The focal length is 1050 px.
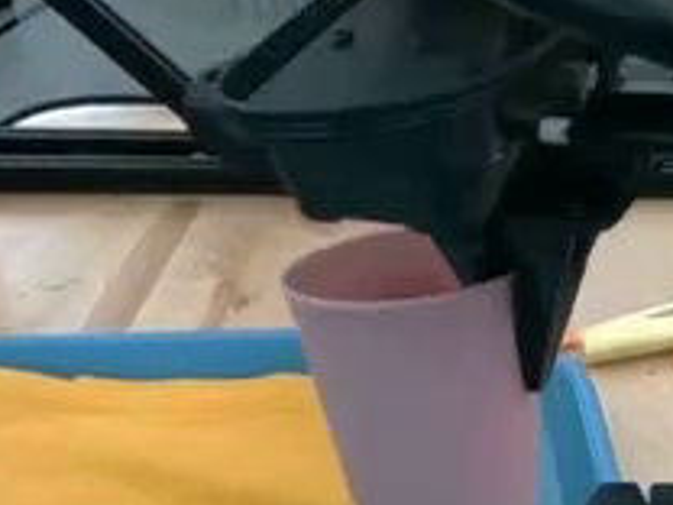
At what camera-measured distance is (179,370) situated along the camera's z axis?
0.521 meters

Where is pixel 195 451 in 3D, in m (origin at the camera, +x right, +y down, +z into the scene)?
(-0.057, 0.084, 0.454)

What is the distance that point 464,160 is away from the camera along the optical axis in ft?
0.726

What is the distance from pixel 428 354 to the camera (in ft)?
0.965

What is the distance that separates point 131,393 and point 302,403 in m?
0.079

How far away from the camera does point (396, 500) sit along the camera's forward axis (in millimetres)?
329

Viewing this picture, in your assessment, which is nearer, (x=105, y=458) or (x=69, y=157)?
(x=105, y=458)

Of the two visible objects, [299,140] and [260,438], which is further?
[260,438]

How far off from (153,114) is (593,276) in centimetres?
39.8

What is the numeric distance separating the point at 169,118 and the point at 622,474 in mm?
512

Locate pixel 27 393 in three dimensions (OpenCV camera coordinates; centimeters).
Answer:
(-13.4, 6.4, 49.8)

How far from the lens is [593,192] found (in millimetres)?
272

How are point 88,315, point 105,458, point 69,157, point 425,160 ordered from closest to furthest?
point 425,160, point 105,458, point 88,315, point 69,157

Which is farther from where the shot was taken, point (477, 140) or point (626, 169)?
point (626, 169)

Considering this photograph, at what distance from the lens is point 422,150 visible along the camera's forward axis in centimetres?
21.8

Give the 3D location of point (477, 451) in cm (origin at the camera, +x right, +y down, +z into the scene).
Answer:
(4.3, 6.1, 31.6)

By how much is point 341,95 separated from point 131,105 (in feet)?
2.292

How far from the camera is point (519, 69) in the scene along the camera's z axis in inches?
8.85

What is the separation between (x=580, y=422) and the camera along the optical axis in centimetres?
43.4

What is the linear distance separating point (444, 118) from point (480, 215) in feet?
0.094

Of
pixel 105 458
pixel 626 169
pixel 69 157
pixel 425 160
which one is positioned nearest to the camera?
pixel 425 160

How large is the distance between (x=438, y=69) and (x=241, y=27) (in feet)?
11.783

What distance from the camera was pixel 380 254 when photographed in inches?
12.80
